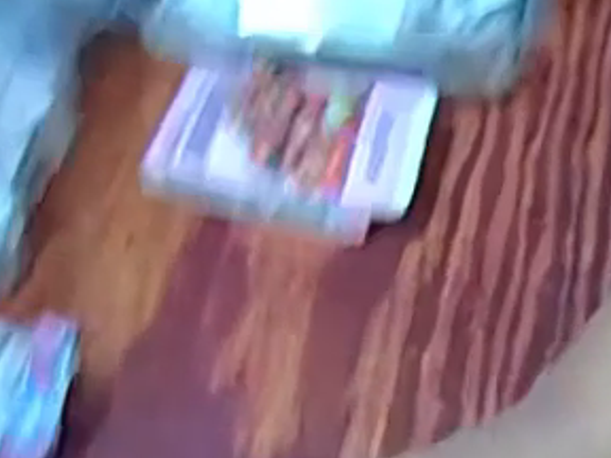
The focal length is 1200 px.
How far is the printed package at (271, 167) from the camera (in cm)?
55.5
